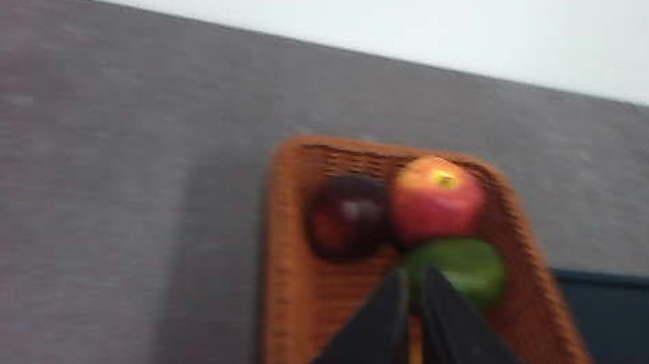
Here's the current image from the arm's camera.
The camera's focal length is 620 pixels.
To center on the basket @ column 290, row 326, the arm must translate left.
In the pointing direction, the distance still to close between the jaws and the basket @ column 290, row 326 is 17.9 centimetres.
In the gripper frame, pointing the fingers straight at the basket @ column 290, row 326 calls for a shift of 7.0 centimetres to the left and 14.7 centimetres down.
